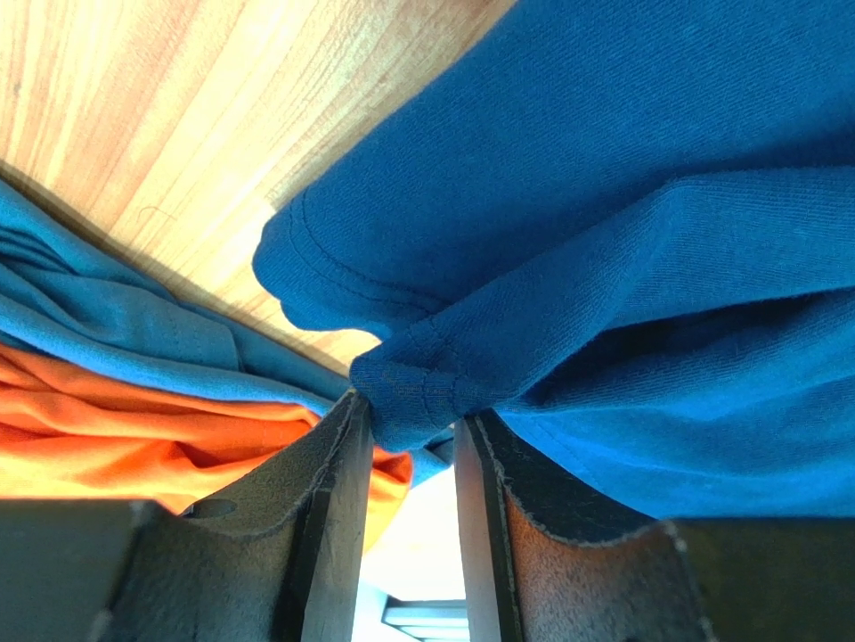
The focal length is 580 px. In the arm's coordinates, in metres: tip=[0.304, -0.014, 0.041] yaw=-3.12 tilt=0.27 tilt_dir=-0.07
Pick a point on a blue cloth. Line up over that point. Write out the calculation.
Blue cloth: at (39, 287)
Spot straight below the gripper: (413, 400)
Gap right in the picture ≈ -0.125 m
Gap up in the picture ≈ -0.003 m
Picture right, in the arm's axes = (cos(yaw), sin(yaw)) = (cos(-3.12), sin(-3.12)) = (-1.000, -0.022)
Picture up, in the arm's axes = (-sin(yaw), cos(yaw)) = (0.022, -1.000)
Move = gap right × picture right + gap up × picture up = -0.125 × (-1.000, -0.022) + (-0.003) × (0.022, -1.000) = (0.125, 0.006) m
Goal = tip + move = (0.304, -0.014) + (0.125, 0.006) = (0.429, -0.008) m
Distance to move = √(0.125² + 0.006²) = 0.125 m
Lined up before moving (within 0.02 m)? 0.125 ≥ 0.02, so no
